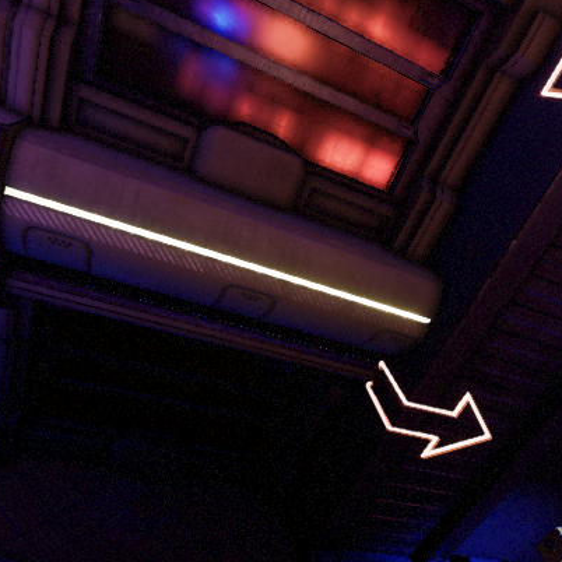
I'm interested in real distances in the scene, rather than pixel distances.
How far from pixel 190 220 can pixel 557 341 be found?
15.0ft

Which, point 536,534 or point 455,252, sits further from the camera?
point 536,534

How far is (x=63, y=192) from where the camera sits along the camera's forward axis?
408 centimetres

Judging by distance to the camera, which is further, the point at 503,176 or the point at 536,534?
the point at 536,534

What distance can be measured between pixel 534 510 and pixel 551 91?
660cm

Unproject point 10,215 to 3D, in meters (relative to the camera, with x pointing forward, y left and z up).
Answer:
(4.04, 2.40, 0.55)

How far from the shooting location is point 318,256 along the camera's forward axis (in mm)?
4803

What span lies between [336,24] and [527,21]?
6.15 ft

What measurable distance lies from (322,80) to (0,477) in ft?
21.6

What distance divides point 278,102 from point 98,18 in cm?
189

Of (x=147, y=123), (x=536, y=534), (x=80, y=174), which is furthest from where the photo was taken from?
(x=536, y=534)

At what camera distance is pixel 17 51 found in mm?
4146

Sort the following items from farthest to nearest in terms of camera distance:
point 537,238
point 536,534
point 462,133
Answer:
point 536,534 → point 462,133 → point 537,238

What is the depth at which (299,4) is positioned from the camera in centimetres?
483

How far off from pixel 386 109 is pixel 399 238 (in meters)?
1.46

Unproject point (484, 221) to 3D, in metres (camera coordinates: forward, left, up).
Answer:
(5.01, -2.20, 0.61)

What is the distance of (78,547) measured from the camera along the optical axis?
5378 mm

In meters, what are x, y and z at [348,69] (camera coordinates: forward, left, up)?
(5.20, -0.73, 2.24)

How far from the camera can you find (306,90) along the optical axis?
5151 mm

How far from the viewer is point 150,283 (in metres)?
4.65

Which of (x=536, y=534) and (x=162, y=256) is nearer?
(x=162, y=256)

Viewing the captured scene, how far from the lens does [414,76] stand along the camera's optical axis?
17.3 feet

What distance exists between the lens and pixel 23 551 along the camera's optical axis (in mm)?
5086
